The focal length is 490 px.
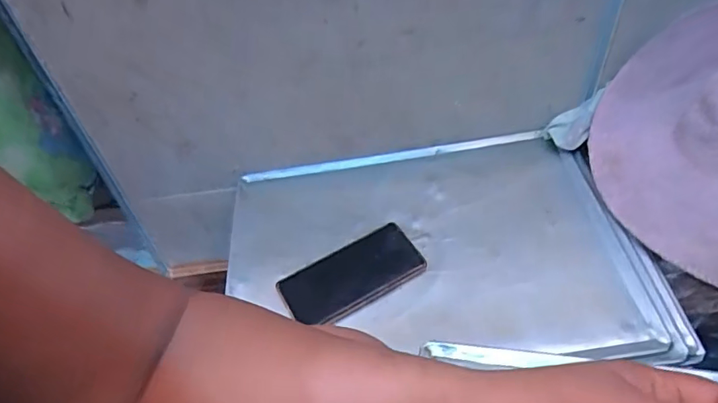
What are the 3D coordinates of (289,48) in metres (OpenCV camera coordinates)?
(-0.080, -0.178, 0.573)

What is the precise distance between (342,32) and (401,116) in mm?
146

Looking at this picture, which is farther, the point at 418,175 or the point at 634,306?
the point at 418,175

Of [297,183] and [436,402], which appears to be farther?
[297,183]

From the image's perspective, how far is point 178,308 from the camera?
0.31 meters

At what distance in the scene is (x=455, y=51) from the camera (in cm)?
56.0

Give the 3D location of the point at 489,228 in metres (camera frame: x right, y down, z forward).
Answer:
(0.154, 0.032, 0.582)

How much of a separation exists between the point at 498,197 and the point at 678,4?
28.5 centimetres

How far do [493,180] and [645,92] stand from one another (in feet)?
0.65

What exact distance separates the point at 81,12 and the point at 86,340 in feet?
1.43

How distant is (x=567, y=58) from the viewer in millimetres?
583

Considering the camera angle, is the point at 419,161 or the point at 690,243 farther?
the point at 419,161

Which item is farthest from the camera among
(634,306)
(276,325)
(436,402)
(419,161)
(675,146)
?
(419,161)

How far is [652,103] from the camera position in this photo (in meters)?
0.57

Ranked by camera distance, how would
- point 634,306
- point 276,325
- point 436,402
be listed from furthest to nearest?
point 634,306 → point 276,325 → point 436,402

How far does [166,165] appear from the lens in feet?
2.27

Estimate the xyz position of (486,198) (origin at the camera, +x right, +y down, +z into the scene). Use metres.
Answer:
(0.158, -0.004, 0.613)

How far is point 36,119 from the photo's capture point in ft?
2.03

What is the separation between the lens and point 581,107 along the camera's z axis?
2.055 feet

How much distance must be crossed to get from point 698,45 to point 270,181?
21.70 inches

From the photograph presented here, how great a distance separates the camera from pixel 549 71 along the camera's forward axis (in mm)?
596

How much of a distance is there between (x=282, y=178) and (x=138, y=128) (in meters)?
0.20

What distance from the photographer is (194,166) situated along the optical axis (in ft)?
2.28
